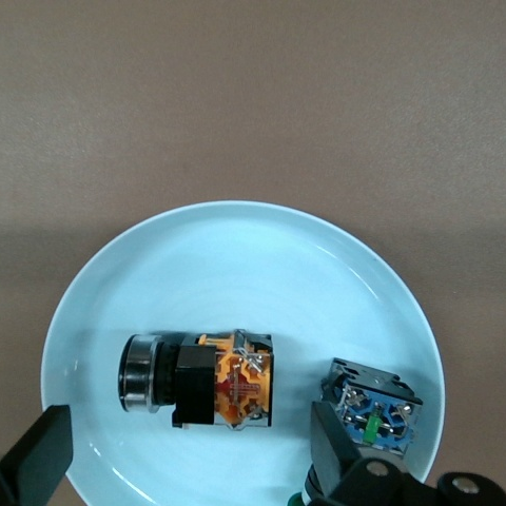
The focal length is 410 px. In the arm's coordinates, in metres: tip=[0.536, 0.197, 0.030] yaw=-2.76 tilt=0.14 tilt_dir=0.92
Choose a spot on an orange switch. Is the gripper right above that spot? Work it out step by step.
Orange switch: at (200, 378)
Spot straight below the gripper: (198, 397)
Offset right in the picture ≈ 0.001 m
Offset up in the picture ≈ 0.008 m
Picture right, in the arm's axes = (cos(yaw), sin(yaw)) = (cos(-2.76), sin(-2.76)) = (-0.928, -0.372)
Picture up, in the arm's axes = (-sin(yaw), cos(yaw)) = (0.372, -0.928)
Move = offset right × picture right + offset up × picture up = 0.001 × (-0.928, -0.372) + 0.008 × (0.372, -0.928) = (0.002, -0.008) m
New position = tip + move = (0.536, 0.197) + (0.002, -0.008) = (0.538, 0.189) m
Length of the move = √(0.002² + (-0.008)²) = 0.008 m
Lined up (within 0.02 m)? 0.008 < 0.02, so yes
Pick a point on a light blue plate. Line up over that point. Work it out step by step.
Light blue plate: at (194, 227)
Spot straight below the gripper: (198, 397)
Offset right in the picture ≈ -0.004 m
Offset up in the picture ≈ 0.071 m
Picture right, in the arm's axes = (cos(yaw), sin(yaw)) = (cos(-2.76), sin(-2.76)) = (-0.928, -0.372)
Picture up, in the arm's axes = (-sin(yaw), cos(yaw)) = (0.372, -0.928)
Move = offset right × picture right + offset up × picture up = -0.004 × (-0.928, -0.372) + 0.071 × (0.372, -0.928) = (0.030, -0.064) m
New position = tip + move = (0.536, 0.197) + (0.030, -0.064) = (0.566, 0.133) m
Length of the move = √(0.030² + (-0.064)²) = 0.071 m
Lined up before the move (within 0.02 m)? 0.071 ≥ 0.02, so no
